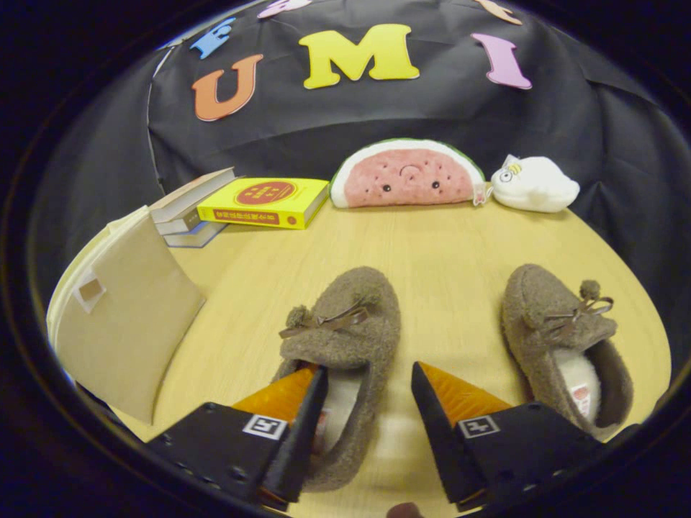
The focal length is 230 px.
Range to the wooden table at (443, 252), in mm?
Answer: 301
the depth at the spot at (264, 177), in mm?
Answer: 758
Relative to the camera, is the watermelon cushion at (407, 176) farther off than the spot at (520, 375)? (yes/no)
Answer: yes
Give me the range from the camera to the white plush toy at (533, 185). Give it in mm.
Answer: 319
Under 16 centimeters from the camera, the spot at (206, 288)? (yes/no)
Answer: no
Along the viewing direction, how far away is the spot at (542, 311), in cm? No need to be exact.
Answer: 13
